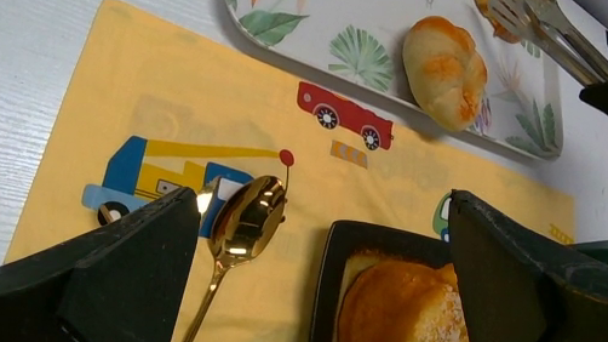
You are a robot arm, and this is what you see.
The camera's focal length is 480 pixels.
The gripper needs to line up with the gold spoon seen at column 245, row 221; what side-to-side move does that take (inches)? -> 2.2 inches to the left, more or less.
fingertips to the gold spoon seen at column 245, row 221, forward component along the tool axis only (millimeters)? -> About 73 millimeters.
